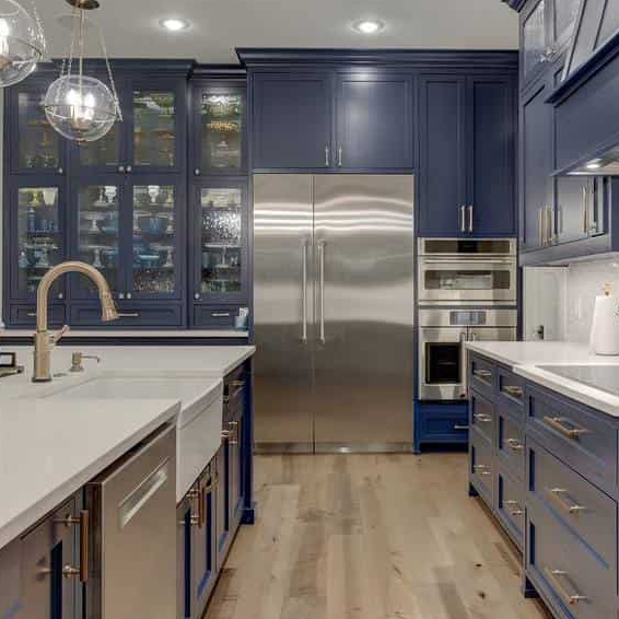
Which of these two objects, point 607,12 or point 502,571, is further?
point 502,571

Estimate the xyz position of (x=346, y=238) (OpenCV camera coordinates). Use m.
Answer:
(0.26, -0.49, 4.77)

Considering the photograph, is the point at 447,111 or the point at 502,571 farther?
the point at 447,111

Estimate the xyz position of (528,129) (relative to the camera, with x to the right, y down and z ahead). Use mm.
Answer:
(1181, -967, 3604)

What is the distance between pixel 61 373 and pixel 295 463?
2.47m

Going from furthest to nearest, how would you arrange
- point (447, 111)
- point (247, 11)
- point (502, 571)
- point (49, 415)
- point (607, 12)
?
point (447, 111) → point (247, 11) → point (502, 571) → point (607, 12) → point (49, 415)

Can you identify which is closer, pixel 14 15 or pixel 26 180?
pixel 14 15

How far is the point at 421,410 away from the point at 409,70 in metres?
2.39

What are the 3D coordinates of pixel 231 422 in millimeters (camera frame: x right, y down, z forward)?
(-325, 475, 3004)

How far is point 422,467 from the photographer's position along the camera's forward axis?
4530 mm

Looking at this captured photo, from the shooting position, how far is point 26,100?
5.13 meters

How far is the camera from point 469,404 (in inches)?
154

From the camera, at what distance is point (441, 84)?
4777 mm

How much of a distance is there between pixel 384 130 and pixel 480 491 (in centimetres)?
251

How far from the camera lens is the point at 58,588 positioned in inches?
44.9

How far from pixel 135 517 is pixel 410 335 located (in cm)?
351

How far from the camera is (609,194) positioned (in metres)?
2.72

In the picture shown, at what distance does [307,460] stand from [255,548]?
4.98ft

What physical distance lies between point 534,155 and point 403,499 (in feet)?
6.55

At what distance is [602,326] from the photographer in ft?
10.5

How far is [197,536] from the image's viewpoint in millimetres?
2321

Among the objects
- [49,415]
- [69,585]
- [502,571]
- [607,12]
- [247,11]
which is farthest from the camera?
[247,11]

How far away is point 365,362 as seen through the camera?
190 inches
